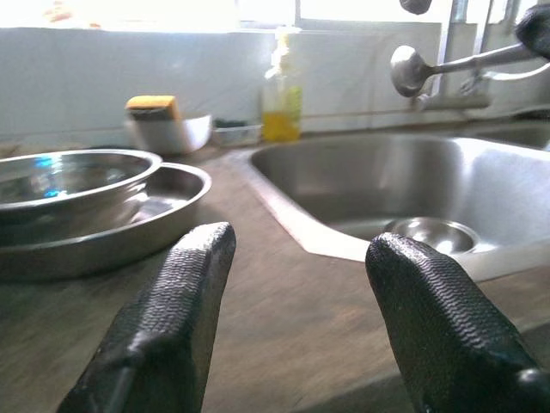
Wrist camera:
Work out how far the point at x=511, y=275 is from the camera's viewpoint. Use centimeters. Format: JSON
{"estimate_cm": 20.6}
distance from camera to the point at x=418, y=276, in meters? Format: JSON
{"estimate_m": 0.076}
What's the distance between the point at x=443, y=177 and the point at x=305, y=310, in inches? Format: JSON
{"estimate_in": 22.7}
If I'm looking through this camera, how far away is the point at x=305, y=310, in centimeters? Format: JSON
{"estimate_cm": 17.8}
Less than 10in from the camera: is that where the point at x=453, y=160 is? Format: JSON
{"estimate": false}
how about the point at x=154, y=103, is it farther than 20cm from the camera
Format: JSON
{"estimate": true}
